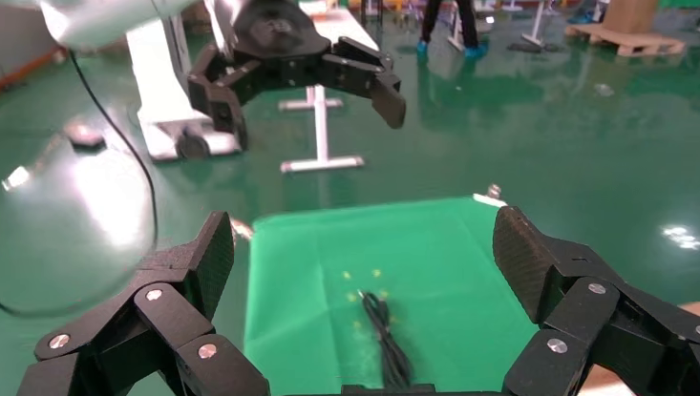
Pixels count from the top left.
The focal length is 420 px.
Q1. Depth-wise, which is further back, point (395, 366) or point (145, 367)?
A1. Point (395, 366).

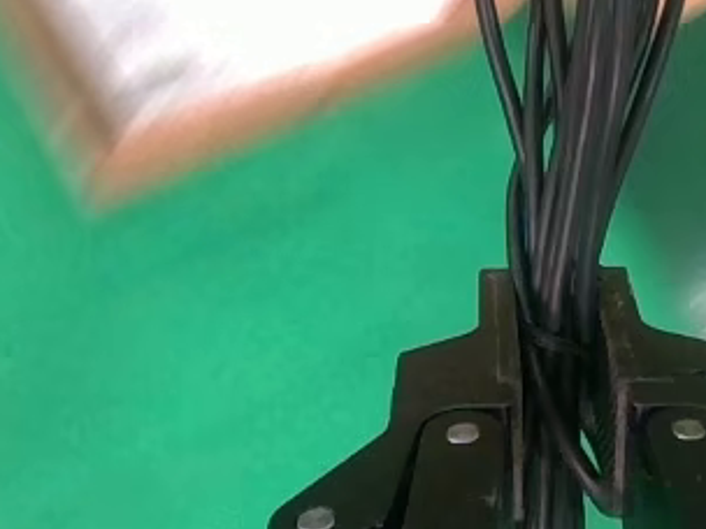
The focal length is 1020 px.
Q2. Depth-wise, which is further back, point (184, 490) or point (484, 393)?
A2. Point (184, 490).

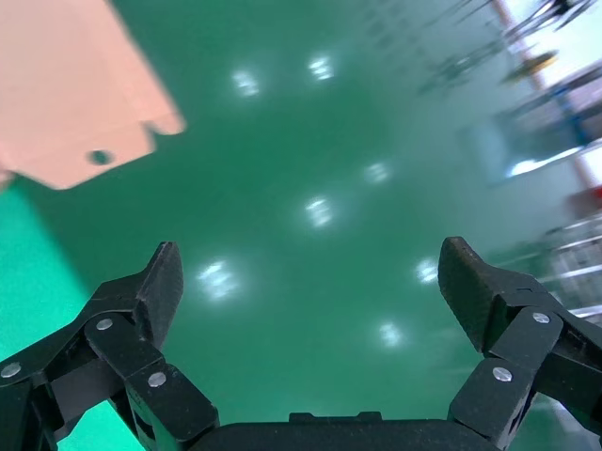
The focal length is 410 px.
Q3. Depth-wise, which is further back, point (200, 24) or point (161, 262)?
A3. Point (200, 24).

